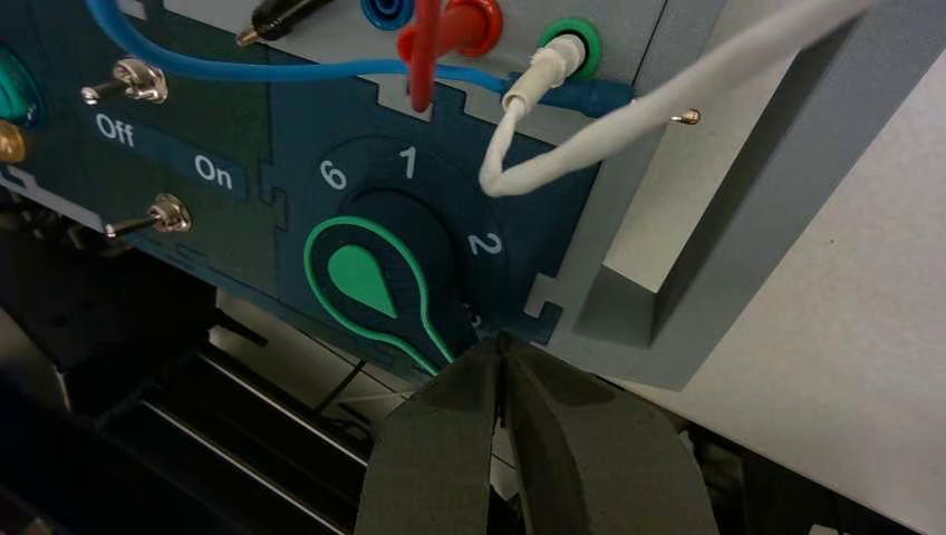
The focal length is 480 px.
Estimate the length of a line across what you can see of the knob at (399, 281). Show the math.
Physical size ≈ 4.3 cm
Edges: (341, 325), (451, 244)
Size in pixels = √((451 - 341)² + (325 - 244)²) = 137 px
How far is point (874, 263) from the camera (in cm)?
18.3
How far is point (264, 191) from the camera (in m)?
0.163
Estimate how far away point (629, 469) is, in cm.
7.1
